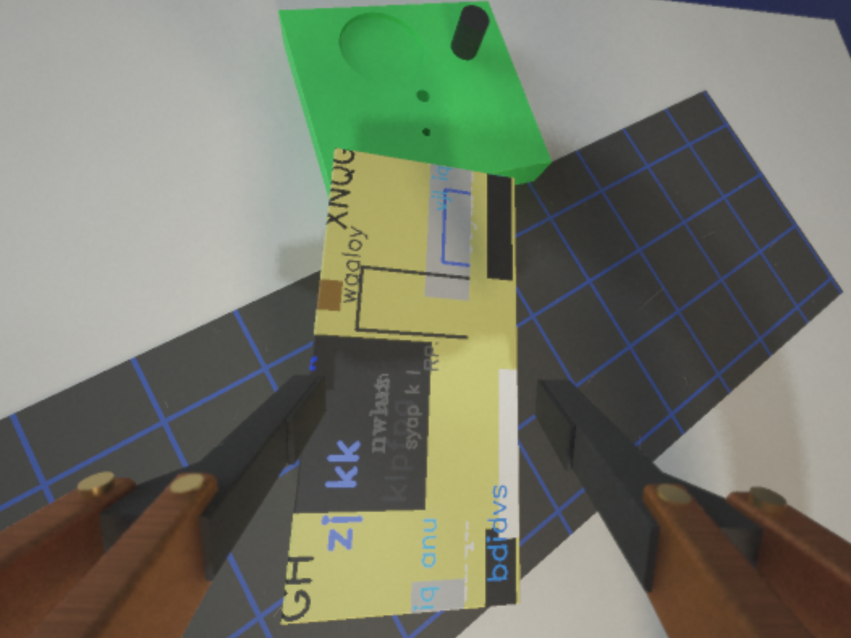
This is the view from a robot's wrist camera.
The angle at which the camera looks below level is 75 degrees.
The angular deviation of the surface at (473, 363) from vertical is 90 degrees.
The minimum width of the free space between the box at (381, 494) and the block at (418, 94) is 0.006 meters.
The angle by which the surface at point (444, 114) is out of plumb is 90 degrees.
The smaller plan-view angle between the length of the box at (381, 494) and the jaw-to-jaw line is 89 degrees.
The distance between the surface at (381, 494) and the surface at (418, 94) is 0.229 meters.
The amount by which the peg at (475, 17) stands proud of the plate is 0.023 meters.
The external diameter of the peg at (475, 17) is 0.019 meters.
